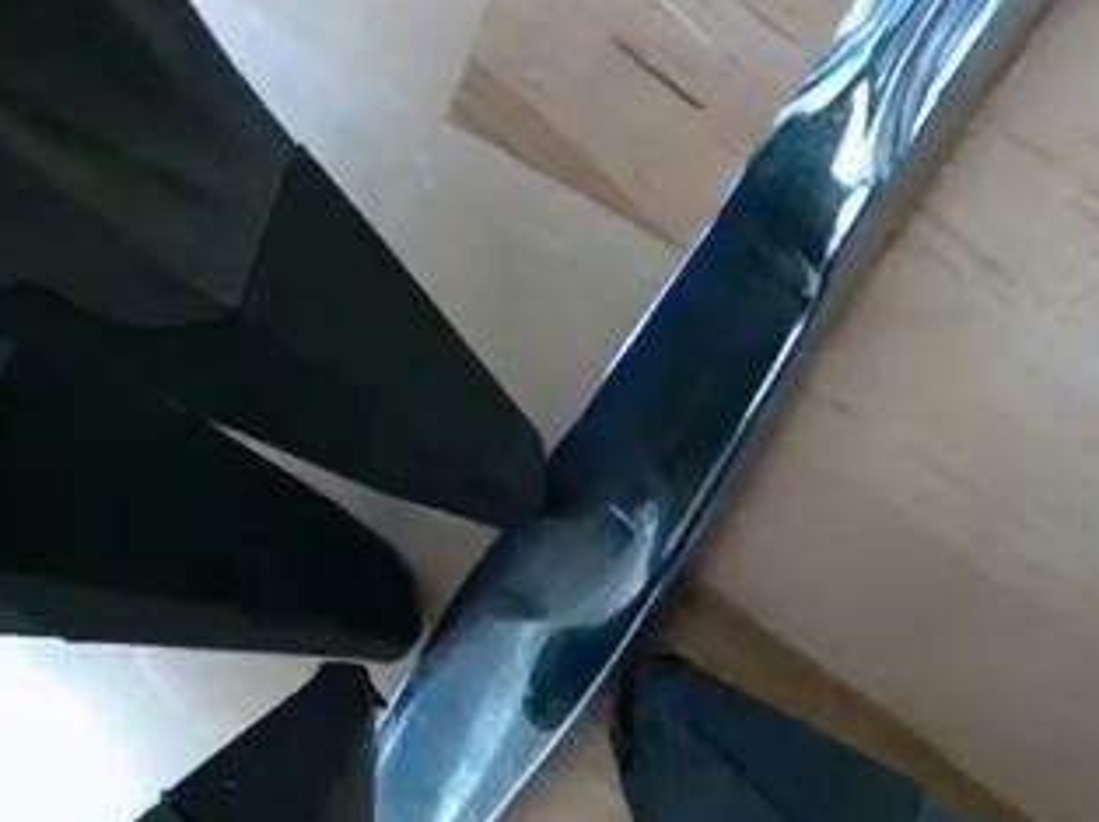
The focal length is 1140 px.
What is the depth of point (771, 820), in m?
0.075
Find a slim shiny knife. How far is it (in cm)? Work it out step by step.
Pixel: (554, 603)
Endpoints: (633, 332), (761, 417)
Size in the image = √((761 − 633)² + (417 − 332)²) = 154 px
Physical size ≈ 1.4 cm
Depth = focal length × physical size / size in the image = 1140 × 1.4 / 154 = 10.4 cm
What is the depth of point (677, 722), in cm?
9.1
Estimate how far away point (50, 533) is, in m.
0.115
